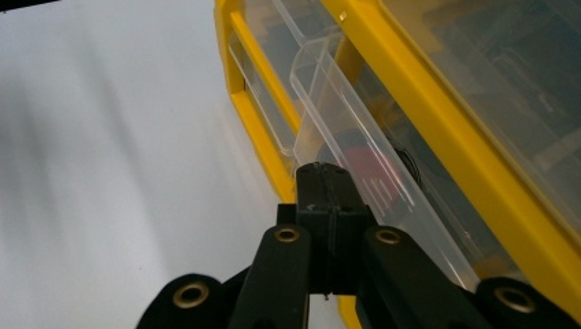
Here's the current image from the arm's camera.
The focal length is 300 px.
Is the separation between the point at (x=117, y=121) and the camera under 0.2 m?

no

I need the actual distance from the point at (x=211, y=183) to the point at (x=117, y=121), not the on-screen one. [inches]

4.8 in

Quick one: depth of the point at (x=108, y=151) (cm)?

29.5 cm

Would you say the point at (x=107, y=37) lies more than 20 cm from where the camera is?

yes

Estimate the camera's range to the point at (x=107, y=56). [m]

0.340 m

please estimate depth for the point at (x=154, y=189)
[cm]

28.4 cm

